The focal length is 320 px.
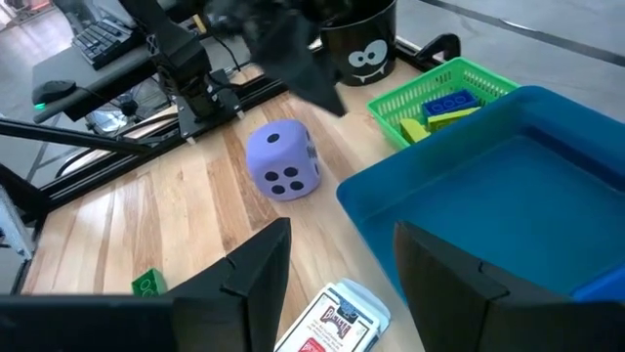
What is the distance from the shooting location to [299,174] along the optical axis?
15.63 inches

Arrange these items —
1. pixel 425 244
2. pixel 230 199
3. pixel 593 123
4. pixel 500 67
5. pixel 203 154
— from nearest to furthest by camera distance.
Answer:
pixel 425 244, pixel 593 123, pixel 230 199, pixel 203 154, pixel 500 67

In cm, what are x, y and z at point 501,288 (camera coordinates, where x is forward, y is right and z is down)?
(6.1, 3.7, 2.2)

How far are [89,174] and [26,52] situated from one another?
446.6 cm

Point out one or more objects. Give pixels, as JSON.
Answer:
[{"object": "yellow brick", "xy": [449, 119]}]

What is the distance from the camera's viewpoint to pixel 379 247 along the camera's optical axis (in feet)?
1.137

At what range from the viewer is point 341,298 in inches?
11.95

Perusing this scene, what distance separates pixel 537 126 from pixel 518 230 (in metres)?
0.131

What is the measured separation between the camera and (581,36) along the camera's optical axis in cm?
180.7

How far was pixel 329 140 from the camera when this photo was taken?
19.39 inches

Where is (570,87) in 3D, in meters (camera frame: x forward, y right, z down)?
(1.584, 1.303, -0.453)

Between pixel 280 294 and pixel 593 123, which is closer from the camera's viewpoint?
pixel 280 294

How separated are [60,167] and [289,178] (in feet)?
1.987

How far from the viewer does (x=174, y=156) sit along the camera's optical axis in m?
0.600

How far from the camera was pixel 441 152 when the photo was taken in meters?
0.359

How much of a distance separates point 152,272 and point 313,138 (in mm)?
294

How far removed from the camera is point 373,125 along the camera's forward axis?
48.5cm

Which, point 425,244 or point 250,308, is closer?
point 250,308
